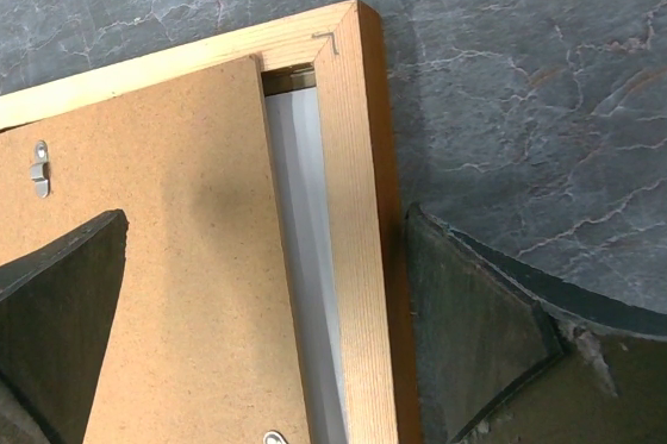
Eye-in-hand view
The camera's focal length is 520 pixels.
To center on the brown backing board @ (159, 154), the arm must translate left.
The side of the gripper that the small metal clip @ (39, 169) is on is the left.
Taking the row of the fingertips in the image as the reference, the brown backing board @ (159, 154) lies above it.
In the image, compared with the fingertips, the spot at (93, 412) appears lower.
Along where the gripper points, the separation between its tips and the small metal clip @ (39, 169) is 6 cm.
